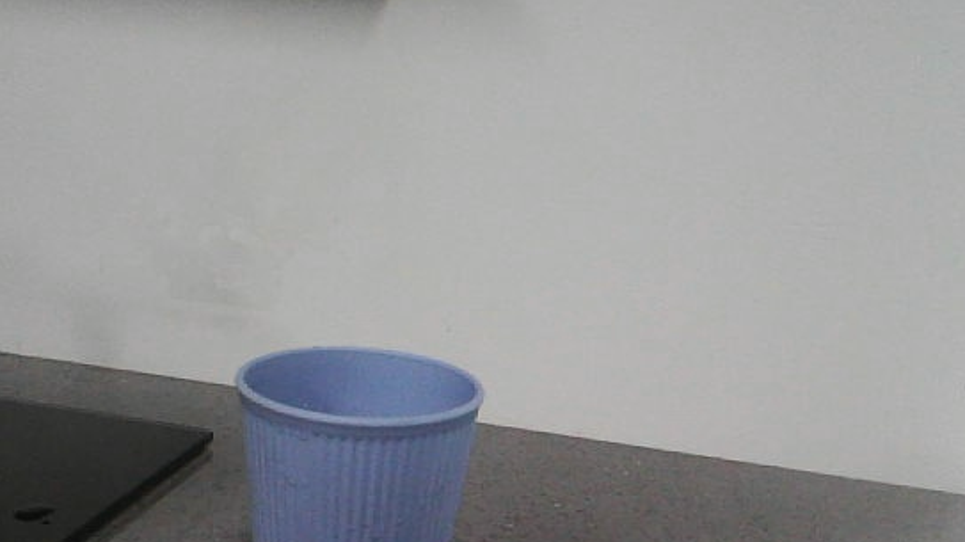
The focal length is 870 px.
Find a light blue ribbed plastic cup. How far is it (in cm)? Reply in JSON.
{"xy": [359, 432], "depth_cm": 25.1}
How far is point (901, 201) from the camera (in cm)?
51.3
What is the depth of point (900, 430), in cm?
54.3
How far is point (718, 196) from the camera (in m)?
0.531
